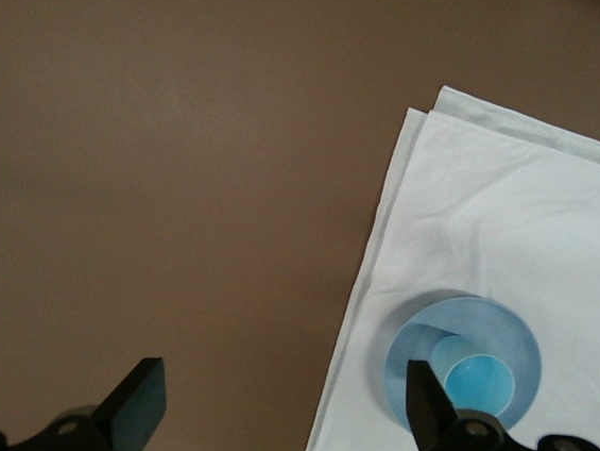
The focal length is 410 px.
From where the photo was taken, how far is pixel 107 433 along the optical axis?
11.4cm

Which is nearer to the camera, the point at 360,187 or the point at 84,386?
the point at 360,187

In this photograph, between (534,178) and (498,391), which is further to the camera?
(534,178)

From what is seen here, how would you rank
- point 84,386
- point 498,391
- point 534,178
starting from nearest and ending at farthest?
1. point 498,391
2. point 534,178
3. point 84,386

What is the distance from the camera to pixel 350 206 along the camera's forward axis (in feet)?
1.629

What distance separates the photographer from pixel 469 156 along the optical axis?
1.592 ft

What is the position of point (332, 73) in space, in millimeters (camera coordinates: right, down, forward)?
(38, -176, 477)

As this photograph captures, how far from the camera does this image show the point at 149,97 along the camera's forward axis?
0.483 metres

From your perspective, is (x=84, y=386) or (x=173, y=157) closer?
(x=173, y=157)

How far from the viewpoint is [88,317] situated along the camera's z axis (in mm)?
518

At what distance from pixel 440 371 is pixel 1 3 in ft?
2.164

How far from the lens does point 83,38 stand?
47.6cm

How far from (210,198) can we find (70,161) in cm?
17.1

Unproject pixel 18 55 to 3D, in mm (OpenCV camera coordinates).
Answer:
(-323, -195, 479)

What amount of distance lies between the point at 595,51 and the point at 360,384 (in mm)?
490

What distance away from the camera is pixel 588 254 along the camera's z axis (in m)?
0.499

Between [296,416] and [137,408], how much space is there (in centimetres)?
44.8

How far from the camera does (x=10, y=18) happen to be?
0.474 meters

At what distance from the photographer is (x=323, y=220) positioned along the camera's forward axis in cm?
49.9

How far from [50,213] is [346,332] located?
39.0 cm

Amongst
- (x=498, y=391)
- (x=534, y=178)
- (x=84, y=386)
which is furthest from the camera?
(x=84, y=386)

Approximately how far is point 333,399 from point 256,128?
35.4 centimetres

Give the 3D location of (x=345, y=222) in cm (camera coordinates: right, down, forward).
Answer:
(5.6, -0.3, 49.9)
